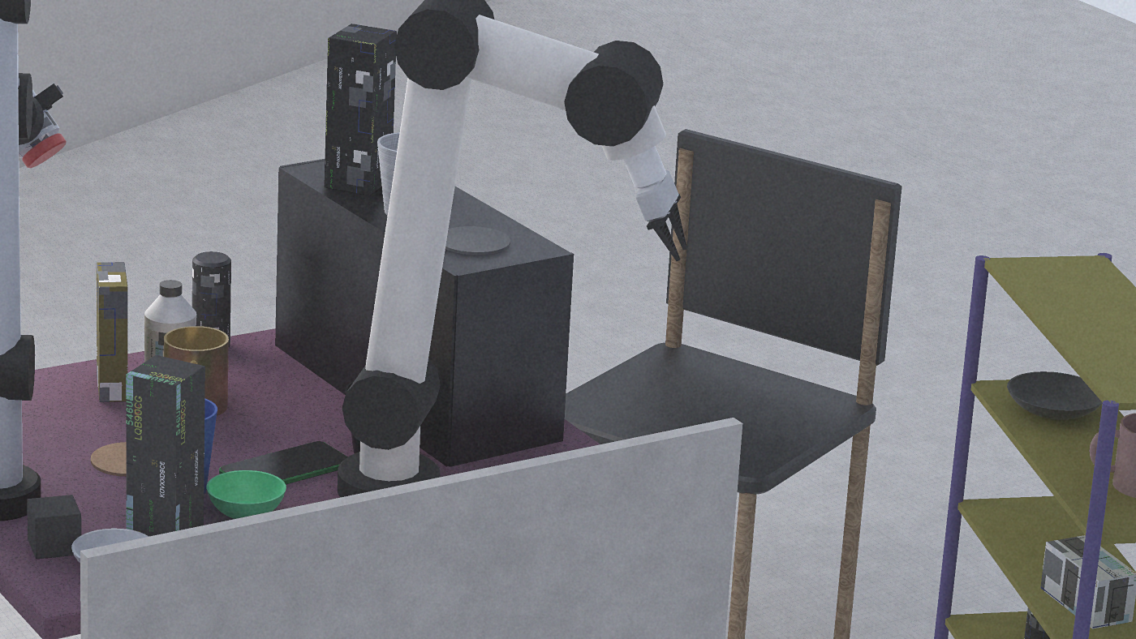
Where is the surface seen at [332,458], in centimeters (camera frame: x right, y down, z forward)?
(-30.1, 17.8, 399.5)

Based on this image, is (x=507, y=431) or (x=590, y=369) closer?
(x=507, y=431)

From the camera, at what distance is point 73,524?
12.151 feet

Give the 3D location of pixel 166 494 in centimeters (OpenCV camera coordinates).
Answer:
(-47.9, 20.9, 373.0)

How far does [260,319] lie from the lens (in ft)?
21.906

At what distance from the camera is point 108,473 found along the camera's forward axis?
3.935m

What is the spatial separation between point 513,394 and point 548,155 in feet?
12.401

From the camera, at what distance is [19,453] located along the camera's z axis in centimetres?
380.5

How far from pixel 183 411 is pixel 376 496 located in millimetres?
285

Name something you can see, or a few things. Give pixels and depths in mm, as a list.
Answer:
- cube [53, 525]: 3696 mm
- box [358, 106]: 4128 mm

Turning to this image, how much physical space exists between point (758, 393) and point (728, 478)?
1.441 m

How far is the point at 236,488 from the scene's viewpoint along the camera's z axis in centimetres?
387.8

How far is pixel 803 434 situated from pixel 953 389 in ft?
4.775

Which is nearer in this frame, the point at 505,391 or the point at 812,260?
the point at 505,391

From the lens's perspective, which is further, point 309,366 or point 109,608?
point 309,366

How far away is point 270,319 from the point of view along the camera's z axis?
21.916 ft

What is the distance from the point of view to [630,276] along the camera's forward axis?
7025 millimetres

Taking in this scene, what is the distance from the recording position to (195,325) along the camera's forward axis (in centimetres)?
418.2
